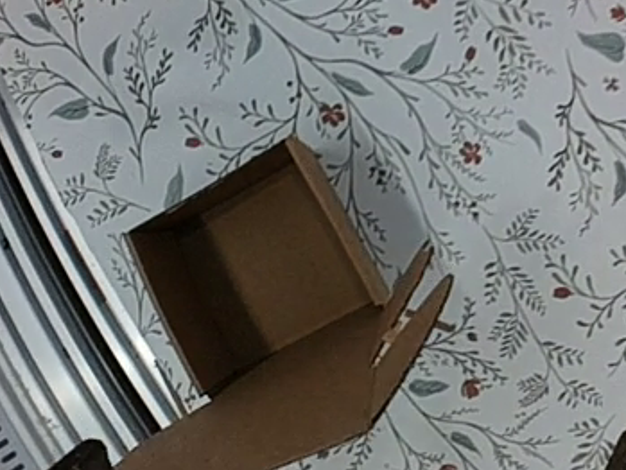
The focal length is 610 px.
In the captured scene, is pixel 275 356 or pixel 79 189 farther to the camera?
pixel 79 189

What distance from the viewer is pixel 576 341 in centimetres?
34.8

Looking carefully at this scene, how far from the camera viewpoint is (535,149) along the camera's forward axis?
1.156 feet

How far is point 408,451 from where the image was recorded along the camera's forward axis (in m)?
0.364

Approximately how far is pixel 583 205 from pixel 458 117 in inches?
3.74

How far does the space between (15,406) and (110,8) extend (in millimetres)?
297

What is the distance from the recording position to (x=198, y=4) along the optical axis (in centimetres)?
38.8

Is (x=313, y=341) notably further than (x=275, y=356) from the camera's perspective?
No

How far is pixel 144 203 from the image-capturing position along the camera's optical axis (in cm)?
39.2

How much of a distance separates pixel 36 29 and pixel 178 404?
0.944 feet

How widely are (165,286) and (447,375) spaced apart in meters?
0.175

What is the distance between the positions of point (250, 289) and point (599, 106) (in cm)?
24.6

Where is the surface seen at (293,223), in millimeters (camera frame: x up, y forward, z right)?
(7, 375, -12)

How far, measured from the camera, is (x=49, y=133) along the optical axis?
1.331 ft

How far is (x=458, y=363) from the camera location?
0.360 metres

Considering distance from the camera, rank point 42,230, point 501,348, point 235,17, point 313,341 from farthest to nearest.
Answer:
1. point 42,230
2. point 235,17
3. point 501,348
4. point 313,341

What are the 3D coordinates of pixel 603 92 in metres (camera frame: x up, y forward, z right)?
(0.086, 0.345, 0.181)

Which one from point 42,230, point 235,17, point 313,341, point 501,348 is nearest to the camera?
point 313,341

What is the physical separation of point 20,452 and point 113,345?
0.121 m

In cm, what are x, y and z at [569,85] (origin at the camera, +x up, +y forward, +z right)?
(9.1, 34.9, 15.9)

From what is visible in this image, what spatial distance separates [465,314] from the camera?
1.178ft

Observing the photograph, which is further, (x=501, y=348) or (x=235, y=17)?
(x=235, y=17)

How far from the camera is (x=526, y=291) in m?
0.353
